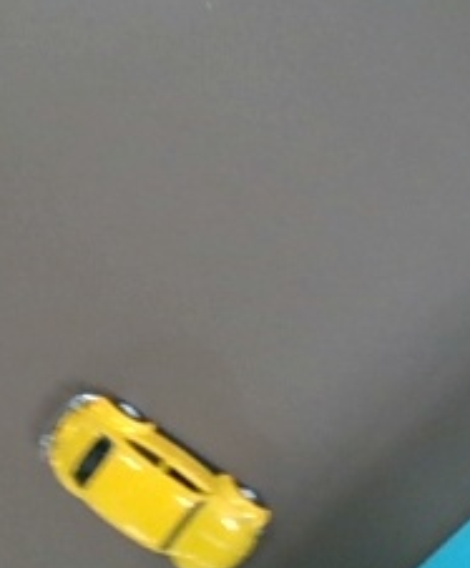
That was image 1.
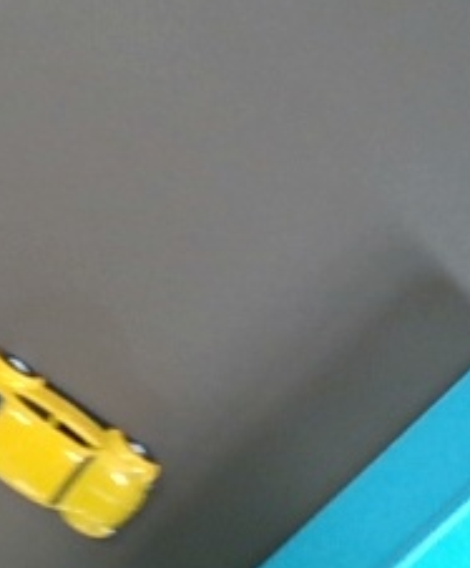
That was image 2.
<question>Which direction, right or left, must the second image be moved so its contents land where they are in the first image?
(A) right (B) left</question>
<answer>(A)</answer>
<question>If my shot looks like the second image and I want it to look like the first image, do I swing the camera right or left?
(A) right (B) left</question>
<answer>(B)</answer>
